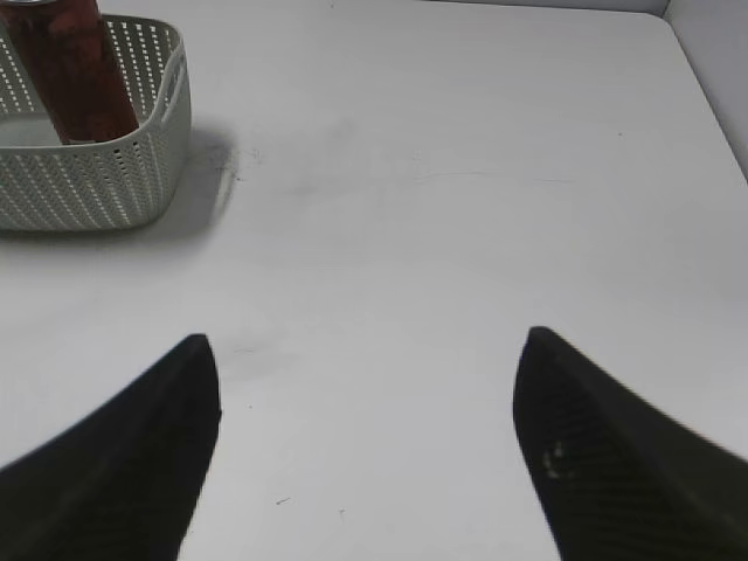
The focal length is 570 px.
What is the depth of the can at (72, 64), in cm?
33.1
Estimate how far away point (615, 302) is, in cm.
37.8
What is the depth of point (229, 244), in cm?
40.3
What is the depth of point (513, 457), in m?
0.312
